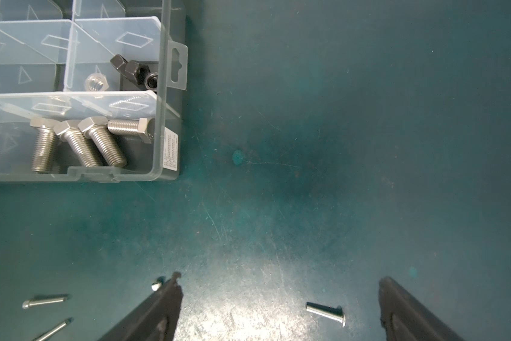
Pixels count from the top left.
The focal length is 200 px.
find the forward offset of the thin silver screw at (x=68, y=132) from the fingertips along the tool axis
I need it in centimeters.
13.6

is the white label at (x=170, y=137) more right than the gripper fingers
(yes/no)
no

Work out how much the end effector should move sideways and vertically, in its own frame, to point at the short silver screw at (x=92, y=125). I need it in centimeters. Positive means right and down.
-18.0, -3.8

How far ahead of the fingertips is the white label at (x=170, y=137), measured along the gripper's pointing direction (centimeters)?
12.8

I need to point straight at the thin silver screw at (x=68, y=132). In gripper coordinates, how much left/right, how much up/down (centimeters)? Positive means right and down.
-20.5, -3.2

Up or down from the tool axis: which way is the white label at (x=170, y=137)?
up

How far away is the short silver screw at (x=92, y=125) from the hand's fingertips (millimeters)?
230

